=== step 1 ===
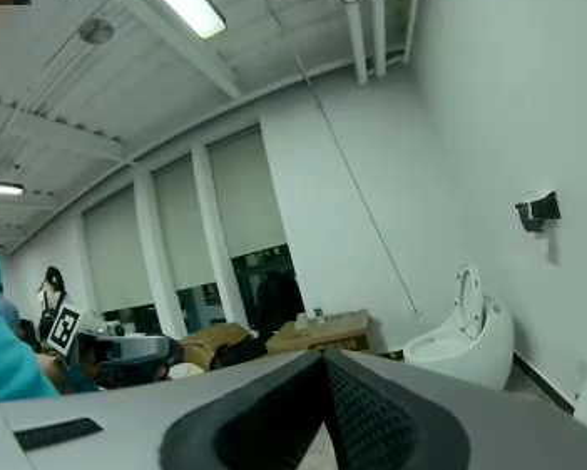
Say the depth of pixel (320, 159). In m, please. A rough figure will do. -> Maybe 2.2 m.
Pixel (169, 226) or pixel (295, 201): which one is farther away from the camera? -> Pixel (169, 226) is deeper.
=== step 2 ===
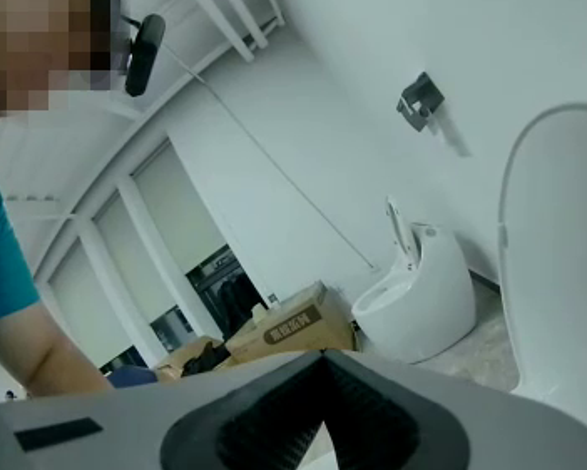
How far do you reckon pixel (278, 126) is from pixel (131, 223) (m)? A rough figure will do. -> Around 2.0 m, point to point.
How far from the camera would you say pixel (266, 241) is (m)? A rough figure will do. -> 2.1 m.
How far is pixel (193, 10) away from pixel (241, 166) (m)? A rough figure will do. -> The distance is about 1.4 m.
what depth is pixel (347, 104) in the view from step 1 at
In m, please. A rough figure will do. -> It's about 2.1 m away.
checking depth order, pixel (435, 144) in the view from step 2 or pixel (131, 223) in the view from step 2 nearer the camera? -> Pixel (435, 144) in the view from step 2, it seems.
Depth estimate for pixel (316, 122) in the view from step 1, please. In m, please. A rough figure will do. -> Its depth is about 2.2 m.
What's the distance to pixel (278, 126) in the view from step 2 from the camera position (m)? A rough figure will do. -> It's roughly 2.0 m from the lens.
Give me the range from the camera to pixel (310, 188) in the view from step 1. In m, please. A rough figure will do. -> The depth is 2.3 m.
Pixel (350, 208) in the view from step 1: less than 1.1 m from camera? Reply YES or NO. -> NO
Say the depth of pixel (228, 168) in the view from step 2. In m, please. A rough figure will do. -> Maybe 2.2 m.
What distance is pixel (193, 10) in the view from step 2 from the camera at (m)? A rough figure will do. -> 1.6 m, roughly.
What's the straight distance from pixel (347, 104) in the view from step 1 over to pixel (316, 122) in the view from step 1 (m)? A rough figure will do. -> The distance is about 0.3 m.
